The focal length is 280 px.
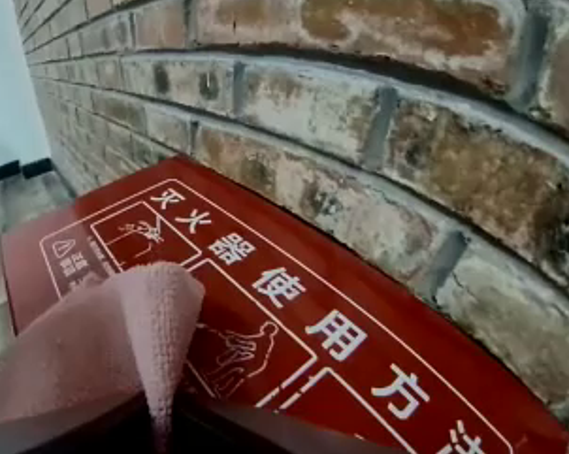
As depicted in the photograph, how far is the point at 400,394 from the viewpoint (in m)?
0.116

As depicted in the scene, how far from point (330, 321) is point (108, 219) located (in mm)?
165

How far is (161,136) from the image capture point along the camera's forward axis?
1.082ft

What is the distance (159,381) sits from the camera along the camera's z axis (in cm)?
8.3

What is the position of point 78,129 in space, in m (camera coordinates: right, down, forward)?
(-0.533, -0.290, 0.616)

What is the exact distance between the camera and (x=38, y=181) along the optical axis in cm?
120.4

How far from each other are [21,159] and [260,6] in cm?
187.1

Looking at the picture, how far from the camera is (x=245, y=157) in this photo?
0.247 m

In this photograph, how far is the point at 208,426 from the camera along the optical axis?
2.74 inches

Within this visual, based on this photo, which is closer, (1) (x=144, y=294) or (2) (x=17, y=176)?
(1) (x=144, y=294)

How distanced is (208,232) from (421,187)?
127mm

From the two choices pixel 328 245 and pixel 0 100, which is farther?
pixel 0 100

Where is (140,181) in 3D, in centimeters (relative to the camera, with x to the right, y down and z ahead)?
(-12.3, -4.3, 22.6)

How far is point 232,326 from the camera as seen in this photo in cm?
12.9

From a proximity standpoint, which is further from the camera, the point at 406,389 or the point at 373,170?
the point at 373,170

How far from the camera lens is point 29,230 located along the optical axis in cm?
16.0

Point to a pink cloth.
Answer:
(110,338)

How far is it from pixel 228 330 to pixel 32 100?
182.9 cm
